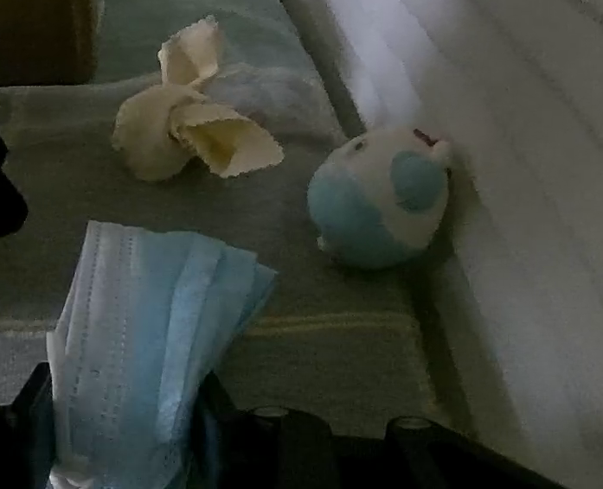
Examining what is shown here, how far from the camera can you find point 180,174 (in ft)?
0.826

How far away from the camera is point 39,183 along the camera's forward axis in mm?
238

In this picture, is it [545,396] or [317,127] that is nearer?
[545,396]

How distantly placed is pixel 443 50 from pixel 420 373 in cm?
11.8

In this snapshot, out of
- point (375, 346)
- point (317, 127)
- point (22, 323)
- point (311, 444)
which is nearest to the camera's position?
point (311, 444)

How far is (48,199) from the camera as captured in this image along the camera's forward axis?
0.233 m

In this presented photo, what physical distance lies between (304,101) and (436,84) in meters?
0.081

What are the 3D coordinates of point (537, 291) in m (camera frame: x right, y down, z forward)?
(0.069, 0.013, 0.177)

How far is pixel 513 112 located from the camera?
7.45 inches

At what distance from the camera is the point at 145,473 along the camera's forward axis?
0.396 ft

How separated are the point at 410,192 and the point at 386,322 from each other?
45mm

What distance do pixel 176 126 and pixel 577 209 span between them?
0.138 m

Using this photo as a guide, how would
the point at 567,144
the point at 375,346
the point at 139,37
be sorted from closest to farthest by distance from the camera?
the point at 567,144 → the point at 375,346 → the point at 139,37

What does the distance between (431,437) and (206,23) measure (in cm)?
21.1

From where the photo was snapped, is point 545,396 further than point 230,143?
No

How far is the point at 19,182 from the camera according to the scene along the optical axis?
238 mm

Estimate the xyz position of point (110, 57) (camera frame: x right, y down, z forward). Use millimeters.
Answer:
(-98, -100, 320)

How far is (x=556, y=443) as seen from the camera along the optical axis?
159 millimetres

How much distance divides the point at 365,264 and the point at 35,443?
0.145 metres

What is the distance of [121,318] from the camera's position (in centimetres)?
13.9

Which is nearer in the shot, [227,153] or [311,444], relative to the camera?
[311,444]

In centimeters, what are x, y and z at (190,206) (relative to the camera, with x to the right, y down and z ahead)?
(-4.1, -1.4, 24.0)

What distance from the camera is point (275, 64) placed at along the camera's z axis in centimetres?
33.4
